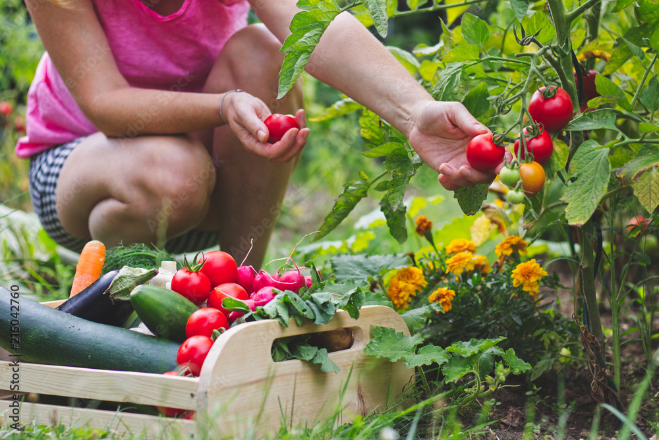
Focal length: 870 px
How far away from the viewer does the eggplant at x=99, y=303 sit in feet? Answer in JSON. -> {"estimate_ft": 4.1}
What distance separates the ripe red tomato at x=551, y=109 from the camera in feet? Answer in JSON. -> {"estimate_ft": 3.6}
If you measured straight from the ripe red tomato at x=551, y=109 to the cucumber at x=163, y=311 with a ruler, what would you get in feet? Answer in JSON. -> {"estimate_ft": 1.9}
